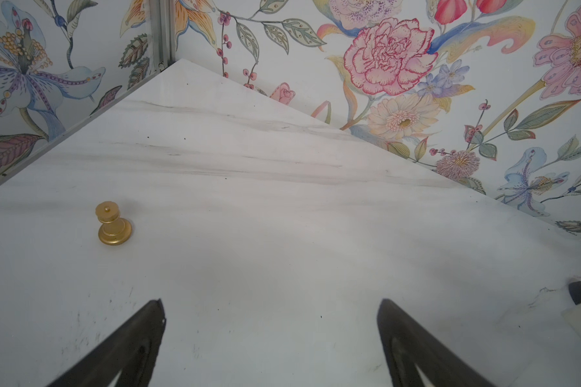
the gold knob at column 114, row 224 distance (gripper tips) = 0.196 meters.
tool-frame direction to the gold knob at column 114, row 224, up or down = Down.
